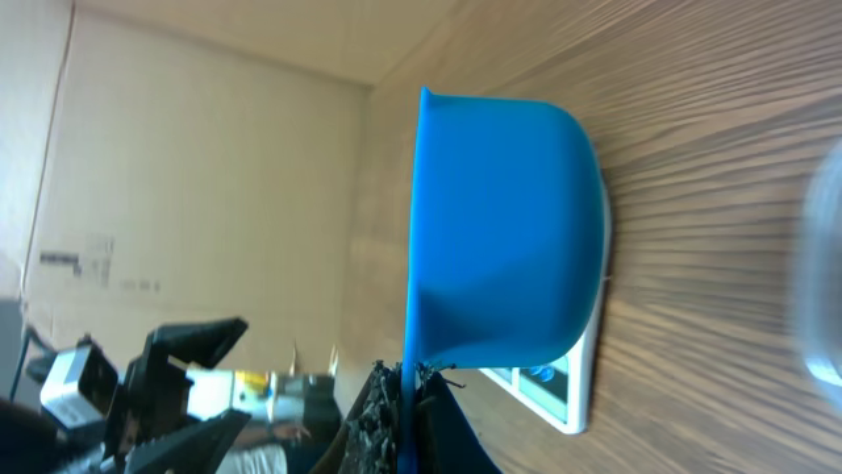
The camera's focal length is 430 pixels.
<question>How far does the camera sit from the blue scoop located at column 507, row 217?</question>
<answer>10.1 centimetres</answer>
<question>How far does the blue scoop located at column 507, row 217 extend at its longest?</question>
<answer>7.2 centimetres</answer>
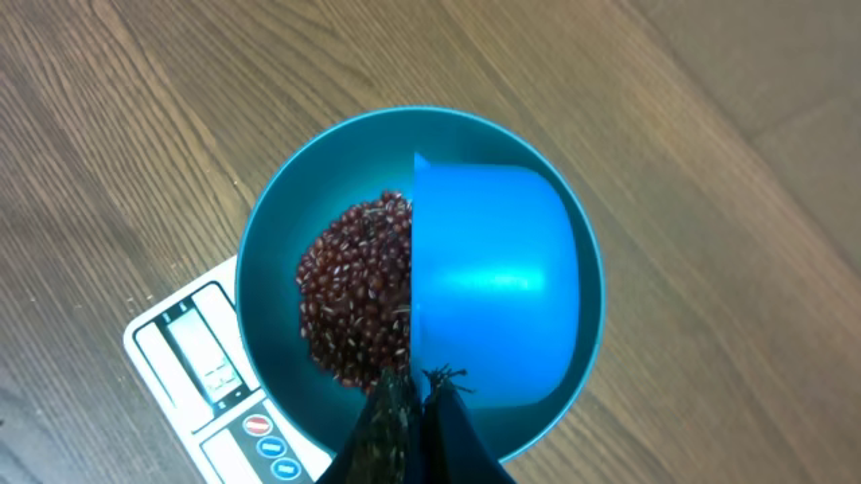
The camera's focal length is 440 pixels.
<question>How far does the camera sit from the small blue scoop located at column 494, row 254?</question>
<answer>11.1 centimetres</answer>
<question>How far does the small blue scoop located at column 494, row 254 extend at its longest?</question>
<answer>7.0 centimetres</answer>
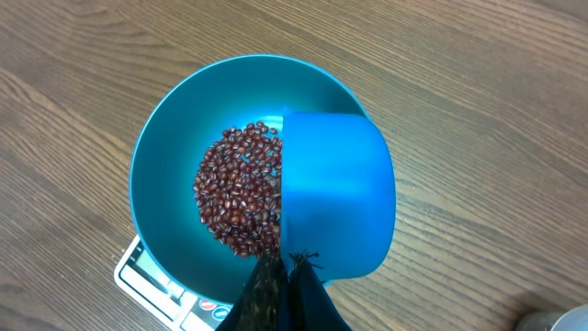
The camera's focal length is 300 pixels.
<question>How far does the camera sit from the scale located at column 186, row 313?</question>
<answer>25.5 centimetres</answer>
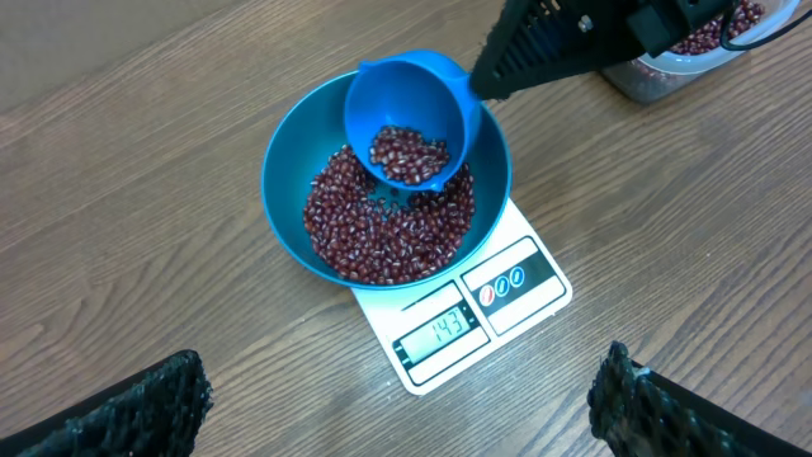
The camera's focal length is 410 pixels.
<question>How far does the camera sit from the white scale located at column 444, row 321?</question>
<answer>32.0 centimetres</answer>
